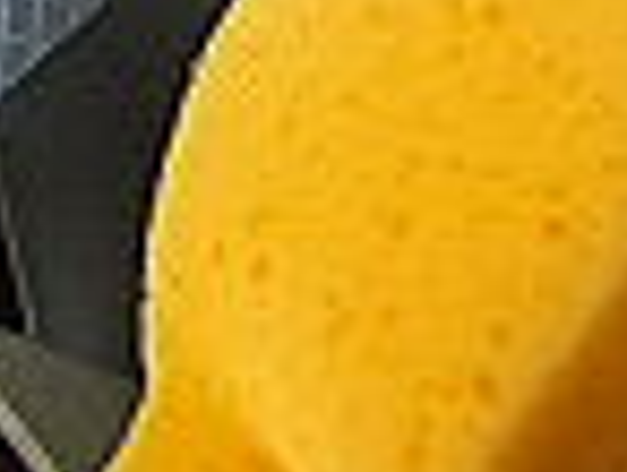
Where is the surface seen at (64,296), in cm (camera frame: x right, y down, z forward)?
(-16.3, 3.9, 48.2)

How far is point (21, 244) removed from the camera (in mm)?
507

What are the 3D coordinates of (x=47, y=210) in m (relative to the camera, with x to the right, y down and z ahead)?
(-0.179, -0.017, 0.493)

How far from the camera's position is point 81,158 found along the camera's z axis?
0.472m

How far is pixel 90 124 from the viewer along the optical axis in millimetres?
469

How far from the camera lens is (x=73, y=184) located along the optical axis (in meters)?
0.476

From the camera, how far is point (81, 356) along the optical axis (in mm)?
477

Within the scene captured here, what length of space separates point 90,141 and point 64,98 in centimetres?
4.1

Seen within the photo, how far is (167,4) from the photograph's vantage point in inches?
14.64

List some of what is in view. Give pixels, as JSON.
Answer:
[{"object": "orange-yellow sponge", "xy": [519, 218]}]

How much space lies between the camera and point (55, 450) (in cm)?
29.4

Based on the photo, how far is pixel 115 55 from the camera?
46.2cm
